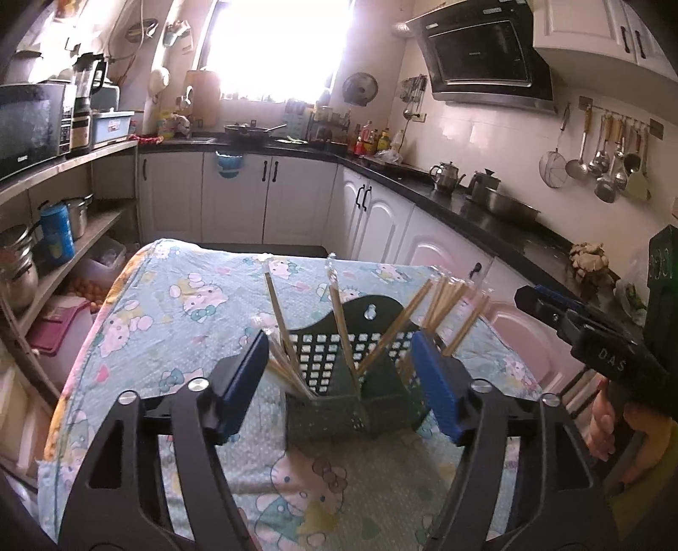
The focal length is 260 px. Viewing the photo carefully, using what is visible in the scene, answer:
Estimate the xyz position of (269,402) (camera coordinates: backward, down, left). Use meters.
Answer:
(-0.284, 0.162, 0.084)

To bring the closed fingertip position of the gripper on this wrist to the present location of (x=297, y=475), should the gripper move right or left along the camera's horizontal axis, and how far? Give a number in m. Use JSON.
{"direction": "left", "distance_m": 0.043}

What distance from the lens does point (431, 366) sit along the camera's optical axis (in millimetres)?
95

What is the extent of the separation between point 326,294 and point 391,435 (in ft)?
0.98

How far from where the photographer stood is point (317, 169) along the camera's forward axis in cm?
151.0

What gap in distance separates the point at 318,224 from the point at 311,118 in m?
0.88

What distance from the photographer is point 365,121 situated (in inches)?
74.62

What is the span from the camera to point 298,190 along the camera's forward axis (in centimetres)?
154.4

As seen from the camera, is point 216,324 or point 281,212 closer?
point 216,324

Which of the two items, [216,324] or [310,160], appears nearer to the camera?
[216,324]

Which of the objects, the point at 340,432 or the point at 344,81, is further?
the point at 344,81

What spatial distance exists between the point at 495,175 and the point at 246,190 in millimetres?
1377

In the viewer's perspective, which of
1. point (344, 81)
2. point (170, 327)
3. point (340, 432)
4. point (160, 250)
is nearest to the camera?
point (340, 432)

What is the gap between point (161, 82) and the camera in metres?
1.10

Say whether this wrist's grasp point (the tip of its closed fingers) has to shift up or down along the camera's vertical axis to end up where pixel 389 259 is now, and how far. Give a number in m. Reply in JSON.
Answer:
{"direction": "up", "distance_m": 0.081}

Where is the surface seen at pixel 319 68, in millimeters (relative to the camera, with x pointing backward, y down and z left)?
(-1660, -1638, 153)

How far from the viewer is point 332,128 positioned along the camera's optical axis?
5.917 feet

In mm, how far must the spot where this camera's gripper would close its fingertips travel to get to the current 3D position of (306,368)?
161

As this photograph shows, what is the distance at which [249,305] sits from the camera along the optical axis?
1.421 feet

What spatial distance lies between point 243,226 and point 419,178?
1.07 m

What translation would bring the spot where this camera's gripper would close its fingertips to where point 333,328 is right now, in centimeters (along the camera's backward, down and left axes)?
(-12.2, 2.2, 0.4)

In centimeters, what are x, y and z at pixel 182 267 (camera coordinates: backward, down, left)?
(-46.3, -0.6, 31.7)

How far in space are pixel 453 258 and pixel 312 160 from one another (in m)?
1.10

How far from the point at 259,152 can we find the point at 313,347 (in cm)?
138.8

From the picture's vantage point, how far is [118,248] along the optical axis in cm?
94.2

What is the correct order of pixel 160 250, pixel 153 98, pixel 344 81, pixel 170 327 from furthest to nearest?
pixel 344 81 → pixel 153 98 → pixel 160 250 → pixel 170 327

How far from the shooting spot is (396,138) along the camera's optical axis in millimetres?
1678
